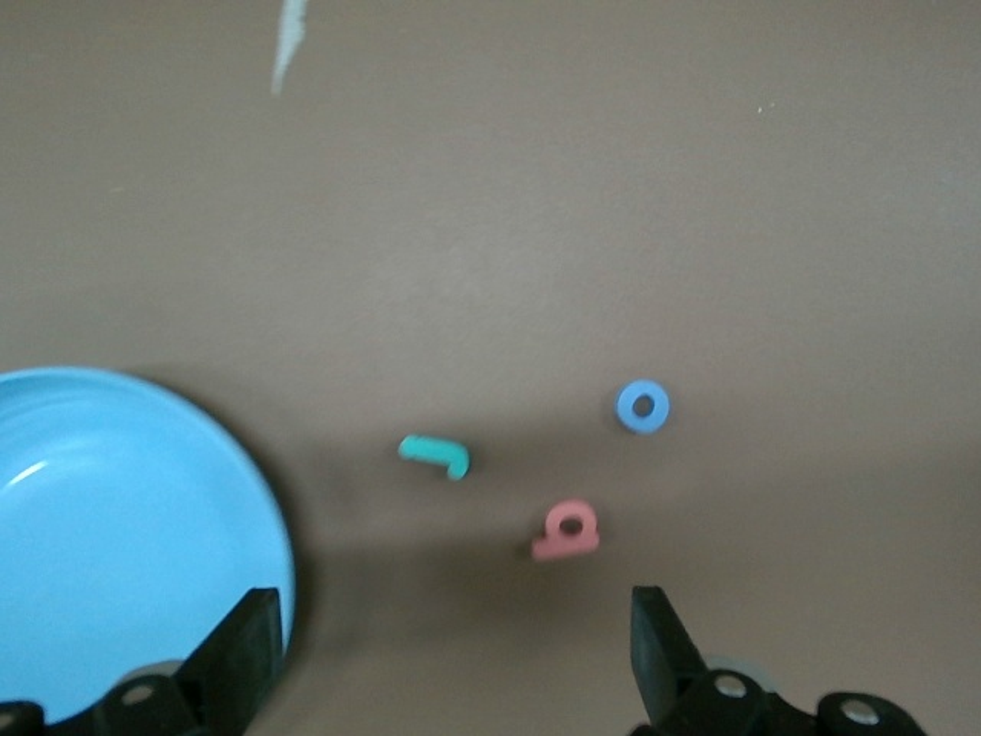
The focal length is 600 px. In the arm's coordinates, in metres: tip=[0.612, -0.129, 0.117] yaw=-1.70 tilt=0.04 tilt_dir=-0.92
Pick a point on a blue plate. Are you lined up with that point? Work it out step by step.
Blue plate: pixel (141, 522)
Spot straight below the gripper: (466, 488)
Error right in the picture ≈ -0.152 m
Error up in the picture ≈ -0.010 m
Picture right, in the arm's axes = (cos(yaw), sin(yaw)) = (cos(-1.70), sin(-1.70)) = (-0.129, -0.992)
Picture up, in the arm's axes = (-sin(yaw), cos(yaw)) = (0.992, -0.129)
Move = error right * picture right + error up * picture up = -0.152 * (-0.129, -0.992) + (-0.010) * (0.992, -0.129) = (0.010, 0.152) m
New position = tip + move = (0.612, -0.129) + (0.010, 0.152) = (0.622, 0.023) m
Distance to move = sqrt(0.010^2 + 0.152^2) = 0.152 m
Lined up (within 0.02 m)? 0.152 >= 0.02, so no
